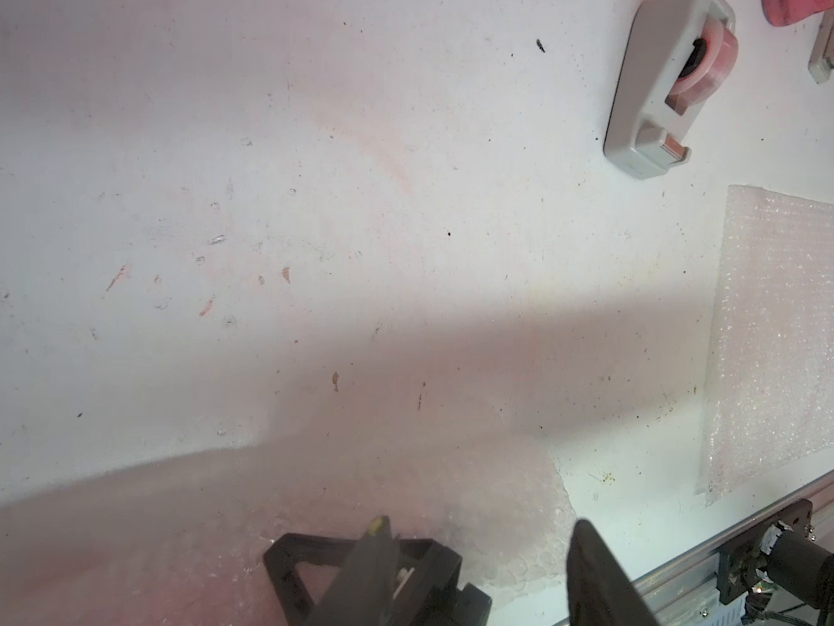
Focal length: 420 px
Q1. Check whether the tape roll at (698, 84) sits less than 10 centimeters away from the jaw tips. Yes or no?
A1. No.

